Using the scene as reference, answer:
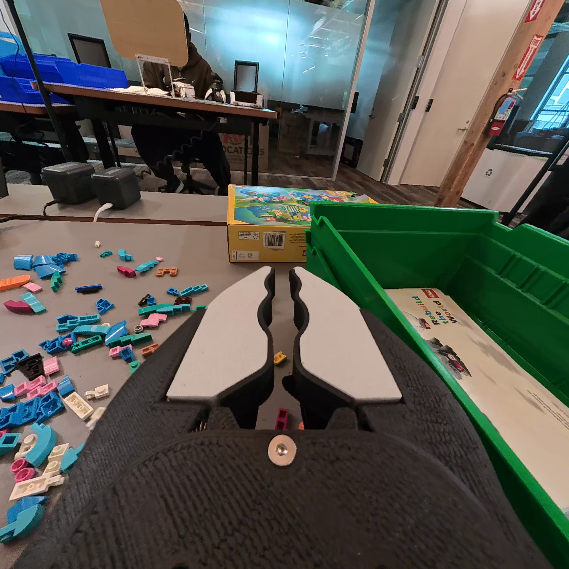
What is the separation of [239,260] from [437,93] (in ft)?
15.407

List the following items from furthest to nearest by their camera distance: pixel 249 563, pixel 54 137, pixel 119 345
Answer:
pixel 54 137, pixel 119 345, pixel 249 563

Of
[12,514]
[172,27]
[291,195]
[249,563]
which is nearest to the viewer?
[249,563]

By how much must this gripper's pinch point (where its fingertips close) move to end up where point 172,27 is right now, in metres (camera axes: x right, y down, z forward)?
(-0.529, -1.203, 0.980)

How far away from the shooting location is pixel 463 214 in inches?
9.74

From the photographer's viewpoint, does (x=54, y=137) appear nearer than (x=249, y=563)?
No

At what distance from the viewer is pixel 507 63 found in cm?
226.7

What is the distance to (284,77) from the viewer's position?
9.935 ft

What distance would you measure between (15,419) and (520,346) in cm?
41.1

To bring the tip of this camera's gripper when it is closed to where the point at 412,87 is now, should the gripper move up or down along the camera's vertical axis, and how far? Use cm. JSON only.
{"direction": "up", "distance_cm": 280.0}

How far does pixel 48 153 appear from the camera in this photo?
1531 mm

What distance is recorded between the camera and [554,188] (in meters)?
1.100

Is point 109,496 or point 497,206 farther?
point 497,206

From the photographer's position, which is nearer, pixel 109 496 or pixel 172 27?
pixel 109 496

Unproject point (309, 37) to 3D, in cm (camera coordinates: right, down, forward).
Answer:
(30.4, -296.0, 286.4)

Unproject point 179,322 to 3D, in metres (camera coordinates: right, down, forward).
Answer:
(-0.111, 0.040, 0.252)

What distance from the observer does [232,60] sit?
2825 mm

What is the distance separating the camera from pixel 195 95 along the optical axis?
1729mm

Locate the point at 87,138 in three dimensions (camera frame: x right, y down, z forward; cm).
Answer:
(-224.4, -165.7, 271.6)

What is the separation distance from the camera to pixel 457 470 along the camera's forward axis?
5.0 cm

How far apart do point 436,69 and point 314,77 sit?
1684 millimetres

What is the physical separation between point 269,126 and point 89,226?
140.66 inches

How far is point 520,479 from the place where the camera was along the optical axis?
0.059 m

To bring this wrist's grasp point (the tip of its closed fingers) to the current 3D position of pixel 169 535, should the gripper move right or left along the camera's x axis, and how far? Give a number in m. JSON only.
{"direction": "left", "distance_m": 0.018}

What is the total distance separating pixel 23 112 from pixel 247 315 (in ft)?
6.134

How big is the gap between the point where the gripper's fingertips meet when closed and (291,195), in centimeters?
33.3

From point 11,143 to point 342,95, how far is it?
351.2 cm
